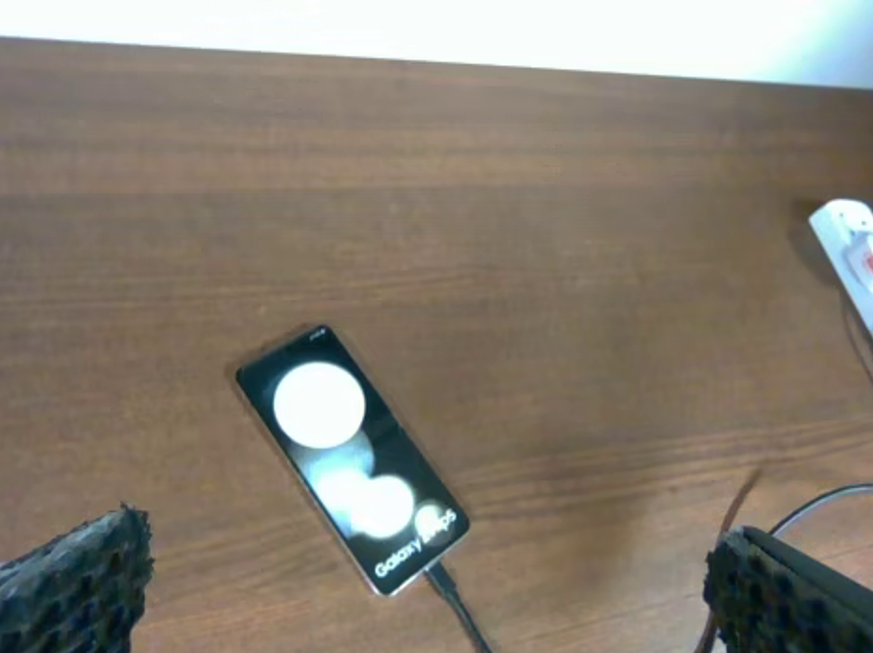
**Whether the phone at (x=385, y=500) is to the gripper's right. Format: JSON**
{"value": false}

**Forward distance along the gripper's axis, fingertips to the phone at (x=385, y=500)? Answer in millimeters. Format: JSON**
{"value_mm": 219}

